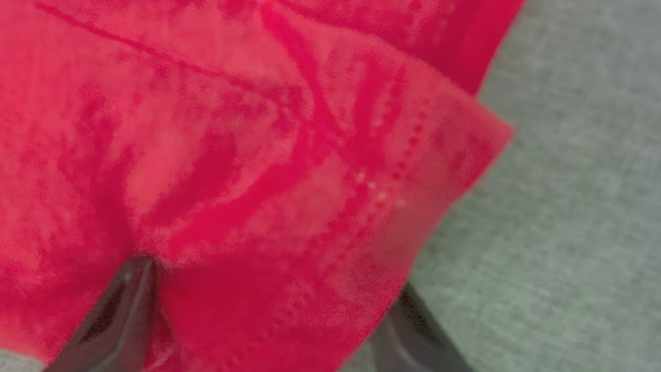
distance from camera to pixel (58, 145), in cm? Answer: Its depth is about 8.6 centimetres.
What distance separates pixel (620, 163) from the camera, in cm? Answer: 9.4 centimetres, roughly.
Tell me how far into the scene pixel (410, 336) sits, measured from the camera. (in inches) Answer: It's roughly 3.3 inches from the lens.
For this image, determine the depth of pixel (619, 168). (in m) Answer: Roughly 0.094 metres from the viewpoint.
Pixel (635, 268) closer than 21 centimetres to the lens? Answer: Yes
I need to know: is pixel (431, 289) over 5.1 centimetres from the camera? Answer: Yes
